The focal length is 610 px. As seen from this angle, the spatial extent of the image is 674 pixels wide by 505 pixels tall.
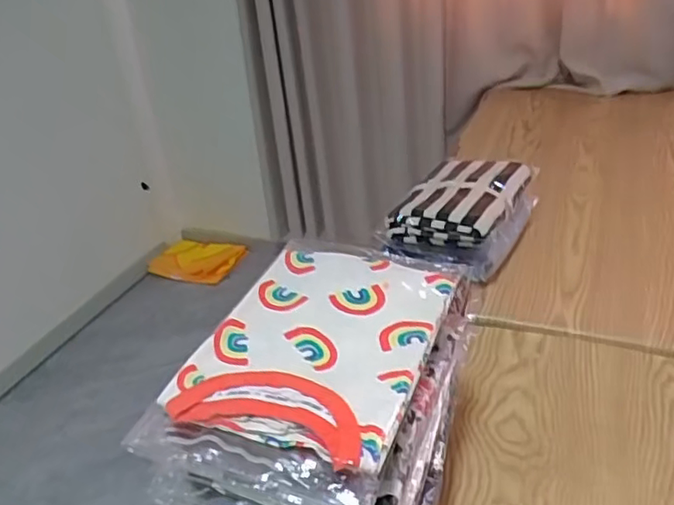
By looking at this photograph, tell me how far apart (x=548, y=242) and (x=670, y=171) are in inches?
22.50

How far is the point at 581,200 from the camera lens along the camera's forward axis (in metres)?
1.30

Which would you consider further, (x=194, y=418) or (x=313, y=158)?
(x=313, y=158)

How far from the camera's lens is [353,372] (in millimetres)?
510

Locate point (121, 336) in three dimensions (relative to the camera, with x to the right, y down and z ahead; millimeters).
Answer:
(-803, 313, 2256)

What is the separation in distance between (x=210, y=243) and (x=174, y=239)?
0.567 ft

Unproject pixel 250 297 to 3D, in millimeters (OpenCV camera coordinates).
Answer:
(-86, 45, 605)

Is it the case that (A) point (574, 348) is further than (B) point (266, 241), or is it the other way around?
(B) point (266, 241)

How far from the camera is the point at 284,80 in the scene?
2072 mm

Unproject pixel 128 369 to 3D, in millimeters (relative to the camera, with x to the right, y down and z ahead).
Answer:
(-718, 405, 2092)

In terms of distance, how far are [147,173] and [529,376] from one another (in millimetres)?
2102

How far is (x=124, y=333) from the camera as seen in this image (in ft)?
7.45

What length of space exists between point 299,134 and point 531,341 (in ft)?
4.92

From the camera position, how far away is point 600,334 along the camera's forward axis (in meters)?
0.85

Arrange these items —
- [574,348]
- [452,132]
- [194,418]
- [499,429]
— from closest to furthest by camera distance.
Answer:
[194,418] < [499,429] < [574,348] < [452,132]

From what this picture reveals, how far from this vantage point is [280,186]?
2377mm

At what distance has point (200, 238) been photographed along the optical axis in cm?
269.1

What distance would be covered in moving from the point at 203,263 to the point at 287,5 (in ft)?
3.75

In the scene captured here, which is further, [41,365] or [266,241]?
[266,241]

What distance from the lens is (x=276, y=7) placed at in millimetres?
1918

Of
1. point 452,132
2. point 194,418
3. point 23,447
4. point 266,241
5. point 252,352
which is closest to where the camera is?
point 194,418

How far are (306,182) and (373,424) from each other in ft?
6.15

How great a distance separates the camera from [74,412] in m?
1.92
